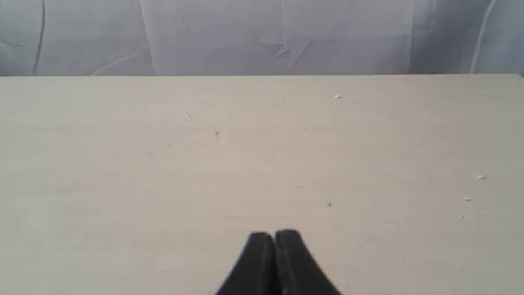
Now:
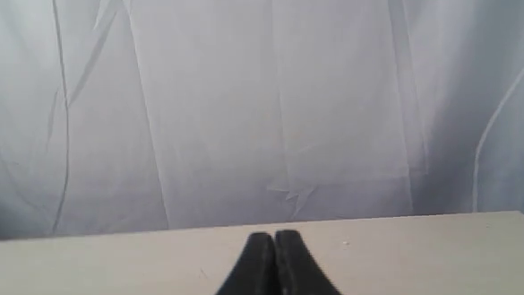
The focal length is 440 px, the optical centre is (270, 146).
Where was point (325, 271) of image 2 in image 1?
[316, 123]
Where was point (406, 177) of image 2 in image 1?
[408, 35]
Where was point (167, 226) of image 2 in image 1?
[154, 75]
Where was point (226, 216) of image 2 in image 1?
[216, 68]
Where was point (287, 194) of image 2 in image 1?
[280, 48]
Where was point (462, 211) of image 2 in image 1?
[459, 74]
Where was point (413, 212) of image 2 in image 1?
[409, 73]
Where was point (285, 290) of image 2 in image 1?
on the gripper
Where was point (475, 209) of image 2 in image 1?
[473, 69]
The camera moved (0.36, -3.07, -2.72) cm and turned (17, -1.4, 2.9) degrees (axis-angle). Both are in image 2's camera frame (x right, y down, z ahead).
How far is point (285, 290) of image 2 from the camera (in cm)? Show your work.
In image 1: it moves with the camera, so can't triangulate
Depth by eye ≈ 8.7 cm
